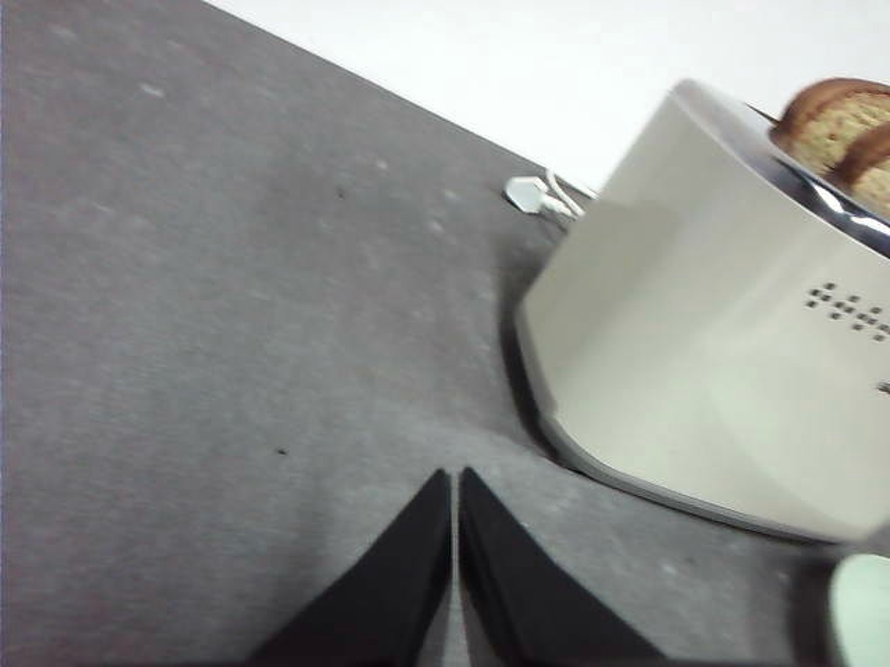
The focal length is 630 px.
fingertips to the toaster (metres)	0.19
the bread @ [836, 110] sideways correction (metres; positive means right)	0.19
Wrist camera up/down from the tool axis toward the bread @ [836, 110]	up
